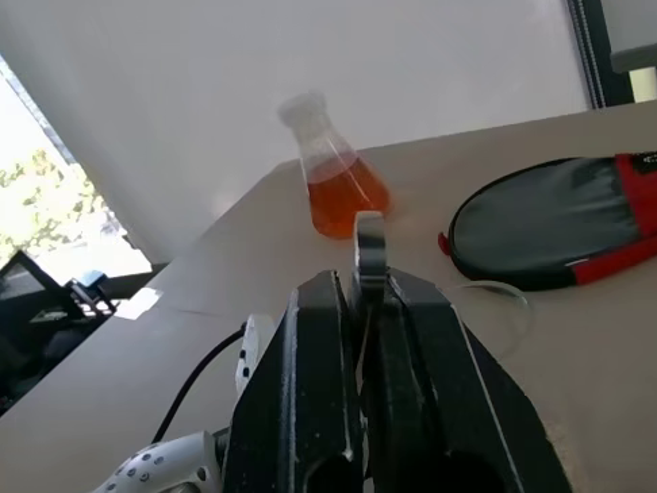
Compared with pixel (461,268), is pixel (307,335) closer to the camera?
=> Yes.
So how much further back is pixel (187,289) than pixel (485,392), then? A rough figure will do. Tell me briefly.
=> Approximately 66 centimeters.
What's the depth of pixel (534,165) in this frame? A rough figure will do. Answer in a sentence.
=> That's 59 centimeters.
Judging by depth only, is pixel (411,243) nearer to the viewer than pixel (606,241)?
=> No.
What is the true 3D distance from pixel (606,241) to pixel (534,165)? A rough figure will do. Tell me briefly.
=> Somewhere around 19 centimeters.
